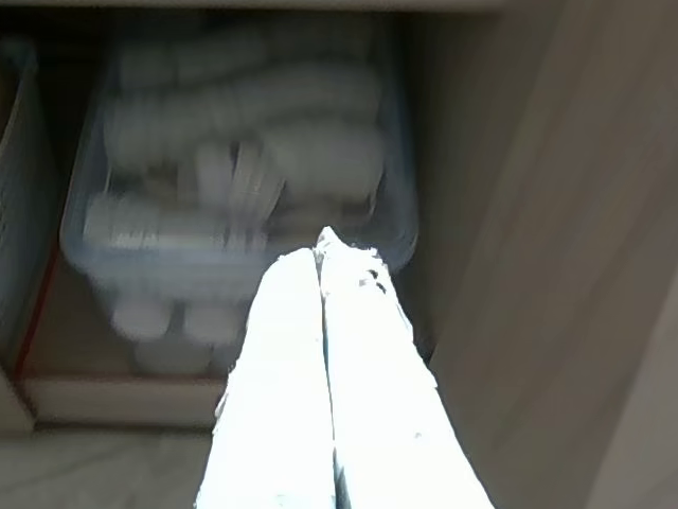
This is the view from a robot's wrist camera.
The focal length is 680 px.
does the spot at column 628, row 146 sit closer to the lens than the spot at column 82, row 352 does
A) Yes
B) No
A
does the spot at column 86, row 358 sit closer to the lens than the spot at column 60, row 72 does
A) No
B) Yes
B
does the spot at column 605, row 187 sit closer to the lens than the spot at column 138, row 396 does
A) Yes
B) No
A
is the camera less than 300 mm away from the spot at column 510, row 150
A) Yes
B) No
B
Distance of the spot at column 60, row 72 relative to the spot at column 628, row 146?
A) 822 mm
B) 511 mm
A
